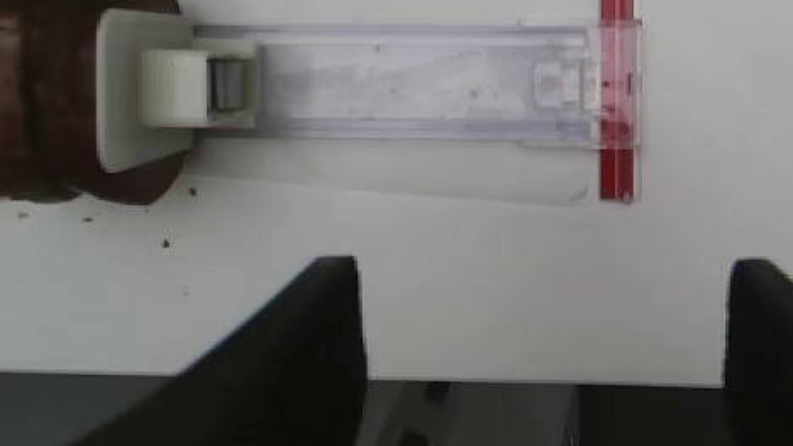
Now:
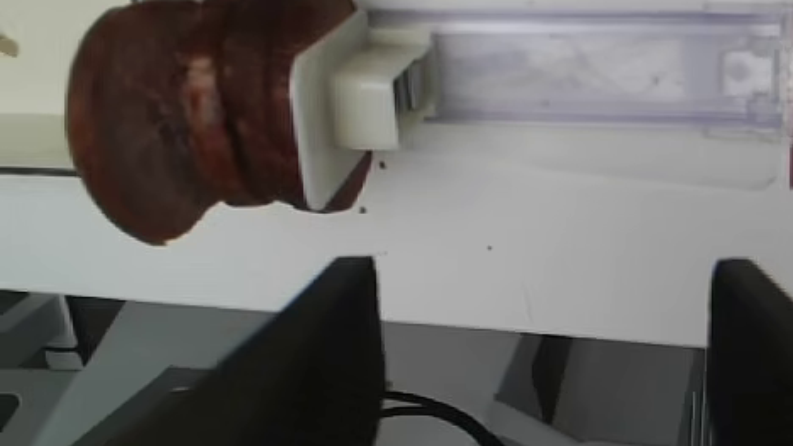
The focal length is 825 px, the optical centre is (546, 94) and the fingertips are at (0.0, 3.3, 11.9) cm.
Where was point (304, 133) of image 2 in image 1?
[105, 96]
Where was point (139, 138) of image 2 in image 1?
out of view
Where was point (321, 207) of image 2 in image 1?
[116, 172]
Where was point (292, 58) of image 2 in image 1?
[101, 16]
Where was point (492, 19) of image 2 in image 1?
[317, 32]
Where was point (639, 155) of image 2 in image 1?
[457, 170]
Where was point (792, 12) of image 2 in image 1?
[594, 24]
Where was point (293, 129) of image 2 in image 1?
[95, 88]
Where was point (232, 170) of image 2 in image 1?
[22, 135]
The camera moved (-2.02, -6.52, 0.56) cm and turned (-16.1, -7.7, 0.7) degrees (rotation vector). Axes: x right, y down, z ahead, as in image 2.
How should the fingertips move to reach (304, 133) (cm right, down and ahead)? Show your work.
Same point in image 1: (105, 96)
Lens distortion: small
Without the rotation = (105, 96) rotated by (16.1, 7.7, -0.7) degrees = (224, -130)
Parallax in y = -130 - 133 = -263 px
Pixels from centre = -130 - 94 = -224 px
Depth = (focal length × move down - pixels from centre × move ahead) / parallax = (825 × (-6.52) - (-224) × 0.56) / (-263) = (-5379 - (-125.44)) / (-263) = -5253.56 / (-263) = 20.0 cm
Right of the camera = (x - centre x) × depth / focal length = (304 - 546) × 20.0 / 825 = -5.9 cm
Down from the camera = (y - centre y) × depth / focal length = (133 - 94) × 20.0 / 825 = 0.9 cm
Offset = (right, down, depth) - fingertips = (-5.9, 0.9, 20.0) - (0.0, 3.3, 11.9) = (-5.9, -2.4, 8.1) cm
Between the fingers? no
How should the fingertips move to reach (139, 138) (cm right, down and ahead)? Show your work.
Same point in image 1: out of view, so can't triangulate
Depth ≈ 19.6 cm
Right of the camera = (x - centre x) × depth / focal length = (139 - 546) × 19.6 / 825 = -9.7 cm
Down from the camera = (y - centre y) × depth / focal length = (138 - 94) × 19.6 / 825 = 1.0 cm
Offset = (right, down, depth) - fingertips = (-9.7, 1.0, 19.6) - (0.0, 3.3, 11.9) = (-9.7, -2.3, 7.7) cm
Between the fingers? no
